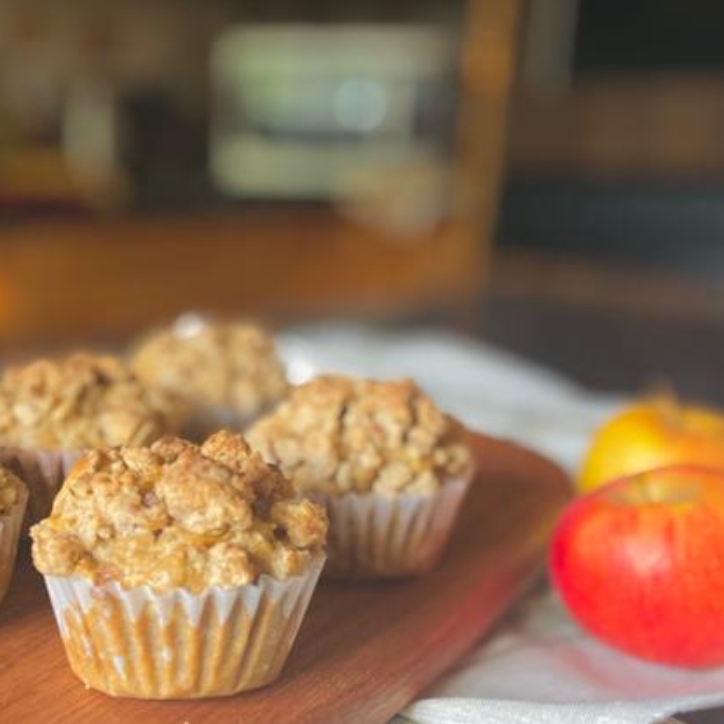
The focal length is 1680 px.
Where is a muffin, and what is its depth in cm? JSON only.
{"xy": [178, 569], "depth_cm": 41.0}
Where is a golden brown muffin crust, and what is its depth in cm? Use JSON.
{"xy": [178, 519], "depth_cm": 41.7}
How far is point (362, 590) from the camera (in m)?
0.485
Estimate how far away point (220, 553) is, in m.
0.412
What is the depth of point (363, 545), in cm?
48.4
